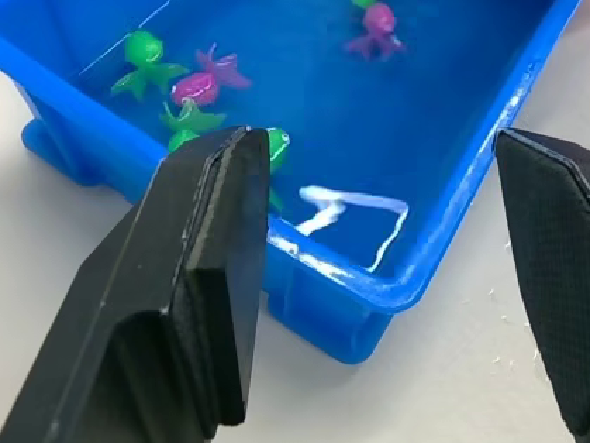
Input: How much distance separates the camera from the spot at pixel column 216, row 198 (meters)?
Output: 0.068
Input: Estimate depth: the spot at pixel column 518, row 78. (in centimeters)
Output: 19.9
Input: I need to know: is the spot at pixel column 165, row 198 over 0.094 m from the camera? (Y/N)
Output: N
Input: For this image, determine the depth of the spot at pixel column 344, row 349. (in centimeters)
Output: 21.2
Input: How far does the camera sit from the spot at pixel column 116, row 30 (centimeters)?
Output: 25.1
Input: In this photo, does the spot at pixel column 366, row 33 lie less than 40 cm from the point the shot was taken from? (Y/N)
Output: Y
